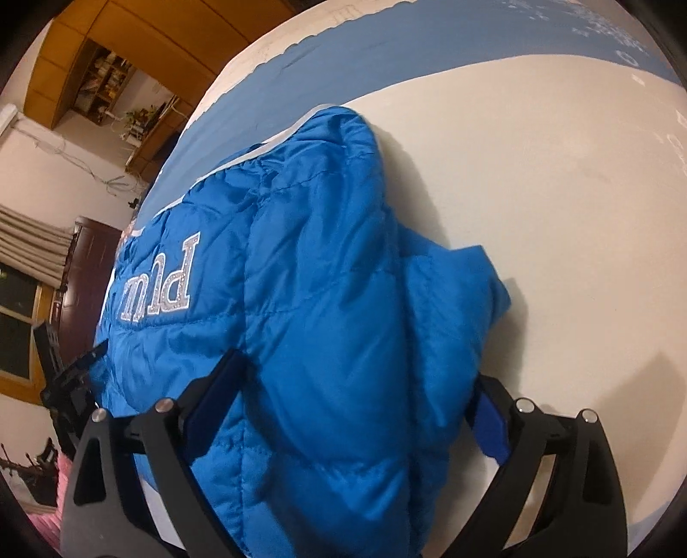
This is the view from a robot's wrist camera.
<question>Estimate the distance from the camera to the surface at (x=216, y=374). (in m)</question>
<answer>0.09 meters</answer>
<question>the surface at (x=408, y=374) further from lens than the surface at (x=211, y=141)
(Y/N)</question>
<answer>N</answer>
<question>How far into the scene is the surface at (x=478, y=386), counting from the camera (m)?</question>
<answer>0.08 meters</answer>
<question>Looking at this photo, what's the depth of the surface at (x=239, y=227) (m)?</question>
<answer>0.14 meters</answer>
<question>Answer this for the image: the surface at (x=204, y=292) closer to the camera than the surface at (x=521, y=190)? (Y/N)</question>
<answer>N</answer>
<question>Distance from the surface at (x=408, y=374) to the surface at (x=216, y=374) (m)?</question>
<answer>0.07 meters</answer>
